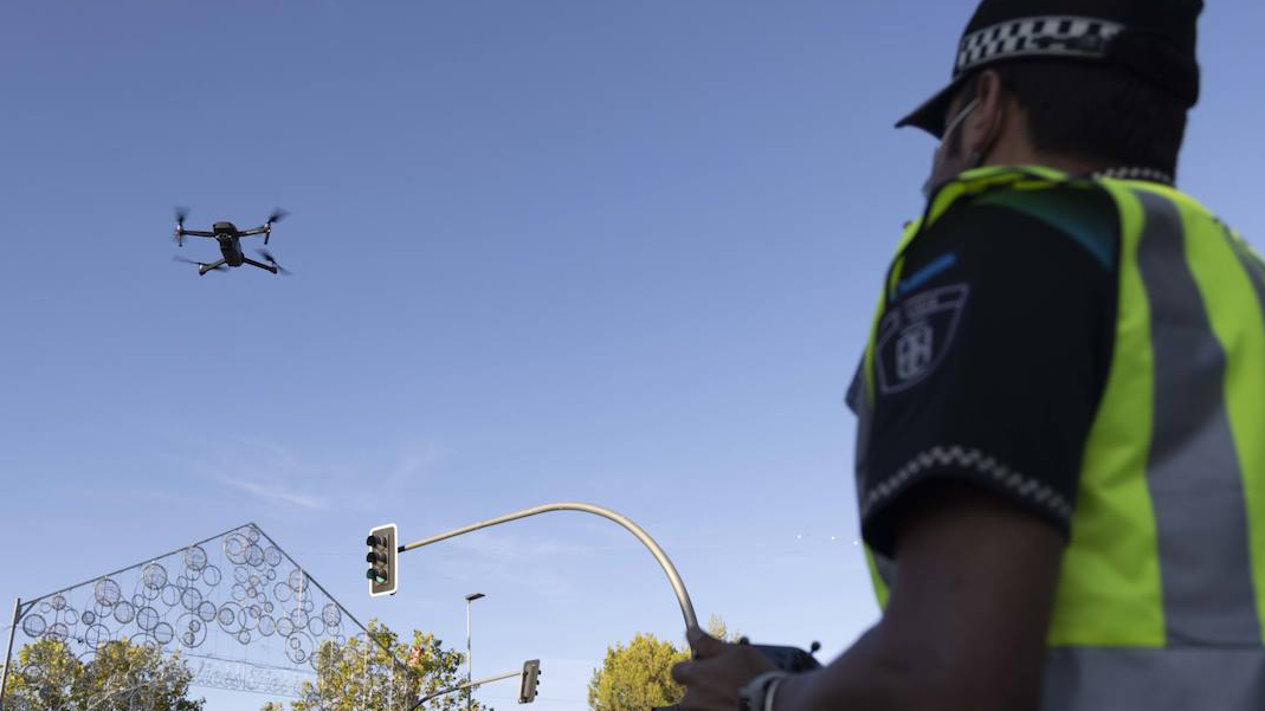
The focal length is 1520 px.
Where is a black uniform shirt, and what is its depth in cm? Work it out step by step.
Pixel: (994, 355)
Edges: (890, 556), (1069, 189)
Size in pixels = √((1069 − 890)² + (556 − 189)²) = 408 px
Real size ≈ 32.4 cm
Distance from the camera = focal length × real size ÷ size in pixels = 1520 × 32.4 ÷ 408 = 120.7 cm
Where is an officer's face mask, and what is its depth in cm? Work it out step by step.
Pixel: (944, 154)
Edges: (930, 196), (973, 97)
Size in pixels = √((973 − 930)² + (196 − 97)²) = 108 px
Real size ≈ 9.4 cm
Distance from the camera = focal length × real size ÷ size in pixels = 1520 × 9.4 ÷ 108 = 132.3 cm
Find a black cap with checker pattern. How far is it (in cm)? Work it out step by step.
Pixel: (1084, 25)
Edges: (899, 120), (1201, 6)
Size in pixels = √((1201 − 899)² + (120 − 6)²) = 323 px
Real size ≈ 27.4 cm
Distance from the camera = focal length × real size ÷ size in pixels = 1520 × 27.4 ÷ 323 = 128.9 cm
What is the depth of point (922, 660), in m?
1.196
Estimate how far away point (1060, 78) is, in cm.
128.5
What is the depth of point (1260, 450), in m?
1.197
